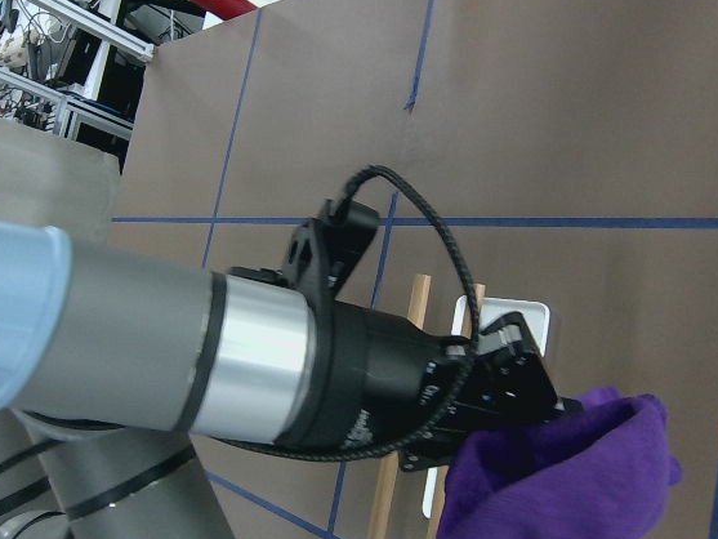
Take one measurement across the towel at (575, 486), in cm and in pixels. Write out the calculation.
Real span ≈ 12.8 cm
Edge pixels: (445, 486), (672, 486)
Span in the image = 672 − 445 = 227 px
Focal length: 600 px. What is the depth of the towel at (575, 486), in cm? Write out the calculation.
Depth = focal length × real span / span in the image = 600 × 12.8 / 227 = 33.8 cm
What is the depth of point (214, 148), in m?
1.10
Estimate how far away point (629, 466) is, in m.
0.33
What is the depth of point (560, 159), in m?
0.64
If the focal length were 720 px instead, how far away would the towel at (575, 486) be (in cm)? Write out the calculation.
Depth = focal length × real span / span in the image = 720 × 12.8 / 227 = 40.6 cm
